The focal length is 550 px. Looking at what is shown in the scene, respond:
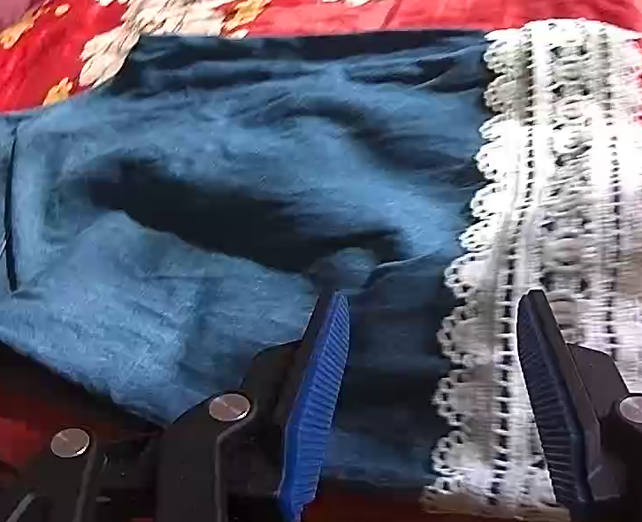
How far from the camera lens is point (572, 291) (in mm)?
155

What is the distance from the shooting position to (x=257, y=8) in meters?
0.360

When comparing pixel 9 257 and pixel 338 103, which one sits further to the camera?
pixel 9 257

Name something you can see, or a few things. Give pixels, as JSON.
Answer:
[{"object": "white lace hem", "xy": [561, 198]}]

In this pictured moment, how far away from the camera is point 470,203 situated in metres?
0.186

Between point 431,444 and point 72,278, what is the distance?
0.188 metres

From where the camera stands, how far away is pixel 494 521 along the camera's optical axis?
0.488 feet

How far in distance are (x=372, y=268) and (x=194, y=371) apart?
0.267ft

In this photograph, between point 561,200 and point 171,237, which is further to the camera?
point 171,237

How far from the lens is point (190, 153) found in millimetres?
250

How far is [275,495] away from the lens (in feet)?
0.233

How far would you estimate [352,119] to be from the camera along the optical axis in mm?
230

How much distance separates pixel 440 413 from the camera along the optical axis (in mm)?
157

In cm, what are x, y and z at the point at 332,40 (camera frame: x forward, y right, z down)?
(27.5, 0.3, -11.7)

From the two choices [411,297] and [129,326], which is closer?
[411,297]

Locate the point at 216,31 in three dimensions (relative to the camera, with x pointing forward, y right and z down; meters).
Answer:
(0.358, -0.080, -0.158)

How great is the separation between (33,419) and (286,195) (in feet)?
0.564

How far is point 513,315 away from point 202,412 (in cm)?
10.5
